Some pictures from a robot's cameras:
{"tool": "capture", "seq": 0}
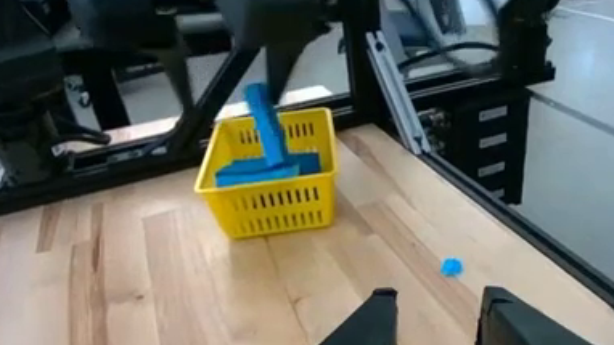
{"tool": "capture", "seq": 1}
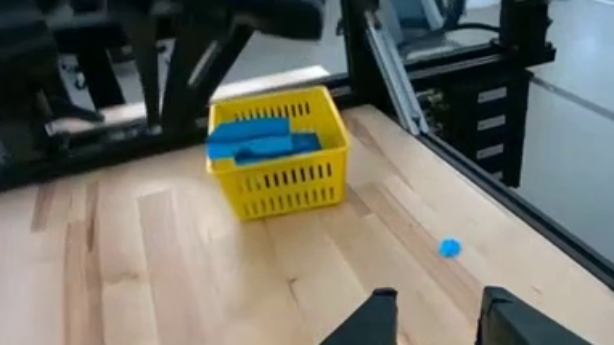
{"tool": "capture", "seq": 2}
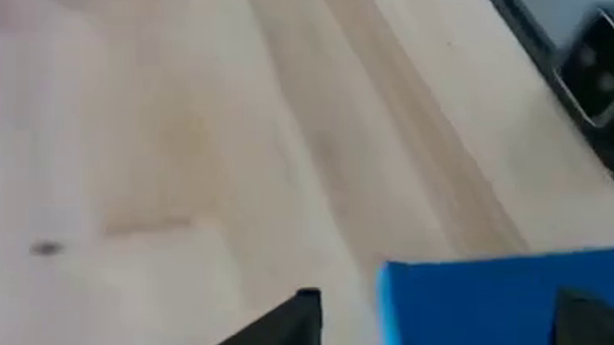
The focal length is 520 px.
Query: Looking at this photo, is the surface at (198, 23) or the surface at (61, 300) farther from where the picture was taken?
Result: The surface at (198, 23)
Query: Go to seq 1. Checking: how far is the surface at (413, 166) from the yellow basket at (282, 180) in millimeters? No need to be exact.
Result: 138 mm
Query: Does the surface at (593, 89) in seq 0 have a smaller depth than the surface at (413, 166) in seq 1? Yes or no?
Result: No
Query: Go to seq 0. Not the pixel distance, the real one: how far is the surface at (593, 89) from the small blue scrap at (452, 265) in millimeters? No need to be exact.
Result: 3033 mm
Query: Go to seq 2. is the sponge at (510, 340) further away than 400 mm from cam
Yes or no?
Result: No
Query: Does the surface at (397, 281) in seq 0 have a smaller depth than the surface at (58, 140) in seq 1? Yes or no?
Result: Yes
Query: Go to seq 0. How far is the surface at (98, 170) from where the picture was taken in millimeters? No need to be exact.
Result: 574 mm
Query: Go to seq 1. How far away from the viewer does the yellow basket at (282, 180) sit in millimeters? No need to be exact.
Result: 424 mm
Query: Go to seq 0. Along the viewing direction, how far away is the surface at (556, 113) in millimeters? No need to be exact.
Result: 2666 mm
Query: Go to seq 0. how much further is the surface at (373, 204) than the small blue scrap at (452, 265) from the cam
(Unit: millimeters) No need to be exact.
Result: 104 mm
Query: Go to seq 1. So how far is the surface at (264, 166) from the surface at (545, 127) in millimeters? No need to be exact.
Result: 2294 mm
